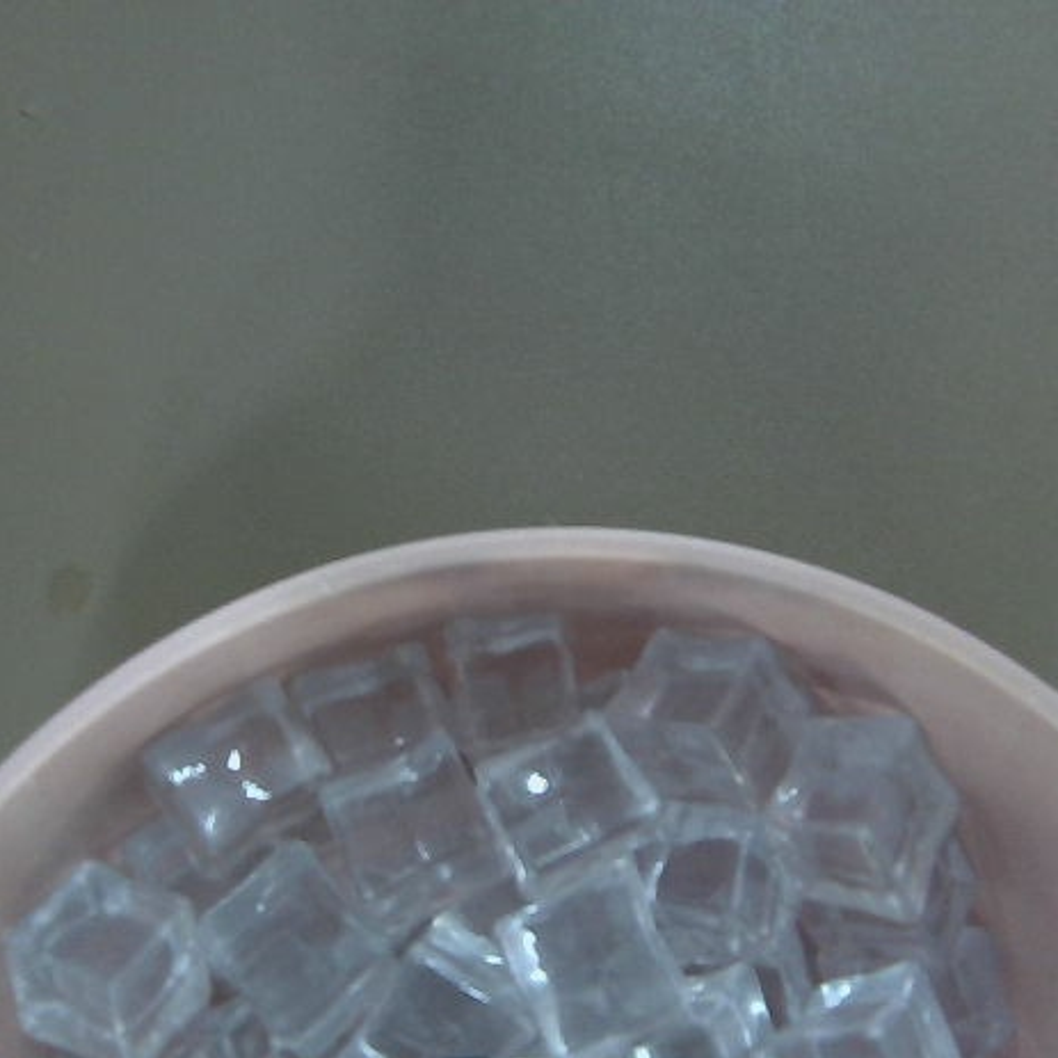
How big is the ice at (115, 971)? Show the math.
Real span ≈ 3.1 cm
Endpoints: (18, 924), (197, 1011)
Span in the image = √((197 − 18)² + (1011 − 924)²) = 199 px
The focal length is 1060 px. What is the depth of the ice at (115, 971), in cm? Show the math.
Distance = focal length × real span / span in the image = 1060 × 3.1 / 199 = 16.5 cm
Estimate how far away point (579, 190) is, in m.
0.232
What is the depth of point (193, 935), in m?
0.169
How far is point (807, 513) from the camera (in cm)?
23.3
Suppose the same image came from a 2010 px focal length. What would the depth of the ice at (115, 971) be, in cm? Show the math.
Distance = focal length × real span / span in the image = 2010 × 3.1 / 199 = 31.3 cm
